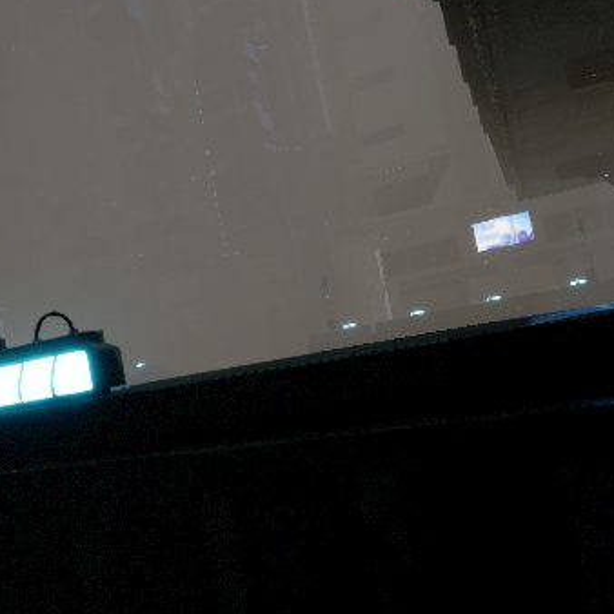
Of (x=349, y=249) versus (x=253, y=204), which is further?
(x=349, y=249)

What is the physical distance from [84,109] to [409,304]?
4957cm

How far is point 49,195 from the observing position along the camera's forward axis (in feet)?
256

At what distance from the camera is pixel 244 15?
215 feet

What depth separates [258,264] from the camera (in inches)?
2587

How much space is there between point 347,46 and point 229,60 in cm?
1288

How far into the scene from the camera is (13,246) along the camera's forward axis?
76240 millimetres

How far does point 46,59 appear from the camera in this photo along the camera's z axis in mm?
76533

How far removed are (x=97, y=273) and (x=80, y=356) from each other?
71.4 meters

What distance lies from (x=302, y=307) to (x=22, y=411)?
60.0 meters

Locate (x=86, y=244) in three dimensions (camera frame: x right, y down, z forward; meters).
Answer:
(-27.30, -7.80, 71.60)

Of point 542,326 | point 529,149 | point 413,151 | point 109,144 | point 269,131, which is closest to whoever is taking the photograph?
point 542,326

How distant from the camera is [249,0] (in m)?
65.9

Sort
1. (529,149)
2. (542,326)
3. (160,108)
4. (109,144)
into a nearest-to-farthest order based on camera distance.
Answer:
(542,326), (529,149), (160,108), (109,144)

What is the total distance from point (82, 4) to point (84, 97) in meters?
12.0

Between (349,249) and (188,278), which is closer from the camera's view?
(188,278)

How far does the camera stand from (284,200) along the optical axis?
2534 inches

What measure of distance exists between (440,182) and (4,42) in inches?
2479

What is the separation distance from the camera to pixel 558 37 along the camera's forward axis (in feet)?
45.9

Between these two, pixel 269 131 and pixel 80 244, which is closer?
pixel 269 131

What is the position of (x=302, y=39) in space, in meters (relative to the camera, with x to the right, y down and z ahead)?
(-0.60, -33.30, 71.59)

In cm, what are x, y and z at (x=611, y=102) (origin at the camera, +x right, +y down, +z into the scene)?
(1056, -711, 2011)

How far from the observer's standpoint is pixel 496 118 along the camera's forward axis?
20.7 metres
